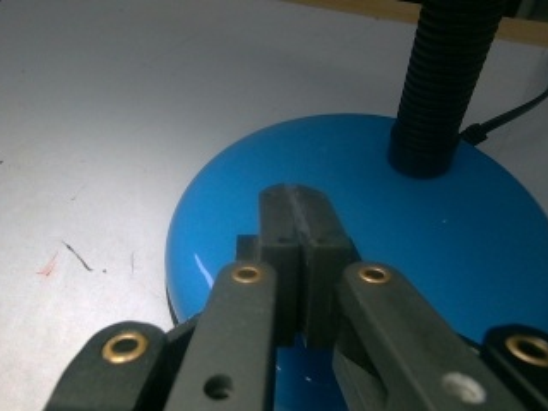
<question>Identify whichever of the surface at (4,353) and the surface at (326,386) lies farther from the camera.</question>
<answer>surface at (4,353)</answer>
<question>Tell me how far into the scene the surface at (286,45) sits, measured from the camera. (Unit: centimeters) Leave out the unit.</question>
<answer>29.1</answer>
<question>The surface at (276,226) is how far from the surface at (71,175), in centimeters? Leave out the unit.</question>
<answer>15.6</answer>
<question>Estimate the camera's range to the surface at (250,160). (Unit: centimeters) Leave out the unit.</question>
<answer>15.6</answer>
